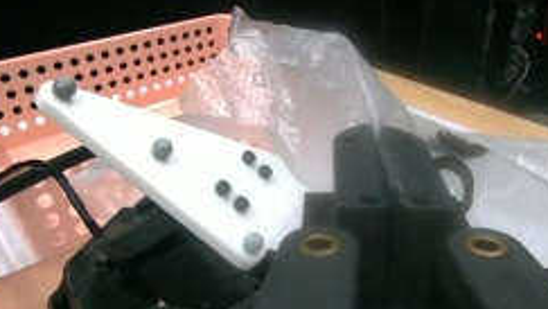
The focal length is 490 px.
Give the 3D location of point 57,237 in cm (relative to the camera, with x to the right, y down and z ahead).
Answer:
(-13.9, 5.4, 33.8)

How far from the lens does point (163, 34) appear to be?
0.543m

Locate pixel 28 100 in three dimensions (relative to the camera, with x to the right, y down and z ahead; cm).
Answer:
(-22.4, -5.0, 48.2)

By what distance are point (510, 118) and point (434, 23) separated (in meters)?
1.086

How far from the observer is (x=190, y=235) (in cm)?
15.2

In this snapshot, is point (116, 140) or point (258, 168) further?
point (258, 168)

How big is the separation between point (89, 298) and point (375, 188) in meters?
0.110

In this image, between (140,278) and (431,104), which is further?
(431,104)

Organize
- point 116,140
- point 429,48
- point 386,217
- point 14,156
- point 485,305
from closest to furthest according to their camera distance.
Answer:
point 485,305 → point 386,217 → point 116,140 → point 14,156 → point 429,48

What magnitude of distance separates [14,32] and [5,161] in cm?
70.9

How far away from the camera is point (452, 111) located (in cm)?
53.2

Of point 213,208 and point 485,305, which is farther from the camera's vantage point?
point 213,208

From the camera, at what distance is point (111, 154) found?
133 mm

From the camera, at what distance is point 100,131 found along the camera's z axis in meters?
0.134

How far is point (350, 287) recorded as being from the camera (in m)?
0.063

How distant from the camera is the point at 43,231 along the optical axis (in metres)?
0.332

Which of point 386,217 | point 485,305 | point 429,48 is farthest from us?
point 429,48

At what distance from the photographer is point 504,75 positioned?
1.861 meters

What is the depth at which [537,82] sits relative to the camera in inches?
75.24

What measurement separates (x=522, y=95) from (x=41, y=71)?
1.875m

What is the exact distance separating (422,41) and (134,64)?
46.76 inches

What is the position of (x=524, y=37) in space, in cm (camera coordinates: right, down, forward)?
(99.3, -46.7, 183.5)

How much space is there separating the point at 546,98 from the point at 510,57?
0.749ft
